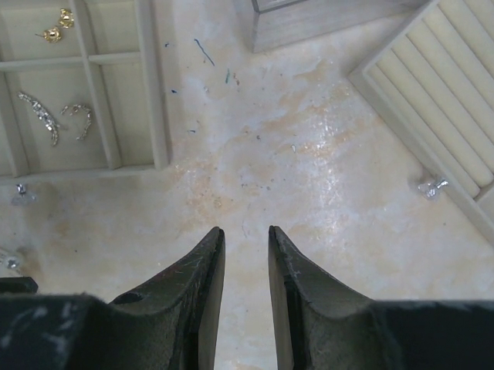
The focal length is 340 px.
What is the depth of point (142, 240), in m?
0.287
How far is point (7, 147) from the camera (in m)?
0.250
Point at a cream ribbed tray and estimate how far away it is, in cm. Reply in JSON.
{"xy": [467, 81], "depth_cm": 25.4}
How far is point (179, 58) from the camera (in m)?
0.260
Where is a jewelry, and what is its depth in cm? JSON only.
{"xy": [44, 116], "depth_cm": 26.1}
